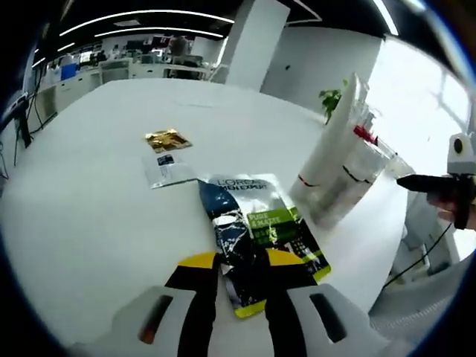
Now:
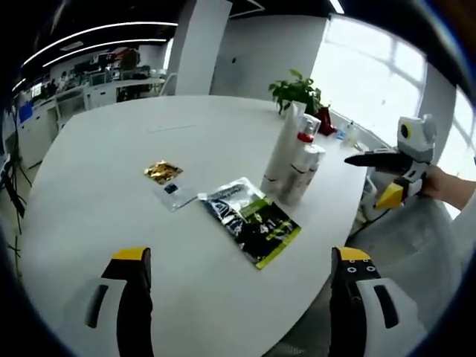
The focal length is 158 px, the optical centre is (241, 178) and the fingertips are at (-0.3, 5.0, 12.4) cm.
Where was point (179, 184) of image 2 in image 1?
[178, 158]
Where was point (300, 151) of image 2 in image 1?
[356, 149]
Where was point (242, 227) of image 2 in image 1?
[242, 240]
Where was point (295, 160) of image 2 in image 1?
[349, 160]
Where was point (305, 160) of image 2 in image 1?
[362, 163]
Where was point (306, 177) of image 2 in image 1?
[357, 192]
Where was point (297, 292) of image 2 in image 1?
out of view
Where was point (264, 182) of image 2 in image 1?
[296, 186]
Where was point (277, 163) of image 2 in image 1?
[322, 160]
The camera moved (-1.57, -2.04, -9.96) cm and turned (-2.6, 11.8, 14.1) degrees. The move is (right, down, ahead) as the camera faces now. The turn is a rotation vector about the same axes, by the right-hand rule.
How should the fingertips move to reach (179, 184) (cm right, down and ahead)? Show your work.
In image 1: (178, 158)
Lens distortion: small
With the camera's turn undone = (178, 158) rotated by (2.6, -11.8, -14.1) degrees = (132, 170)
Parallax in x = 132 - 179 = -47 px
Pixels from centre = 132 - 241 = -109 px
Depth = (focal length · move right - pixels from centre · move ahead) / parallax = (158 · (-1.57) - (-109) · (-9.96)) / (-47) = (-248.06 - 1085.64) / (-47) = -1333.7 / (-47) = 28.4 cm
Right of the camera ≈ -11.8 cm
Down from the camera ≈ 1.1 cm
From the fingertips = (right, down, depth) - fingertips = (-11.8, 1.1, 28.4) - (-0.3, 5.0, 12.4) = (-11.5, -3.9, 16.0) cm
Would the fingertips close on that exact spot? no
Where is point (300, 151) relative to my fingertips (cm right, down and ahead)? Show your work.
In image 1: (356, 149)
Lens distortion: too large to triangulate
Depth ≈ 25.8 cm
Right of the camera ≈ 10.2 cm
Down from the camera ≈ -4.7 cm
From the fingertips = (right, down, depth) - fingertips = (10.2, -4.7, 25.8) - (-0.3, 5.0, 12.4) = (10.5, -9.7, 13.4) cm
Would the fingertips close on that exact spot? no
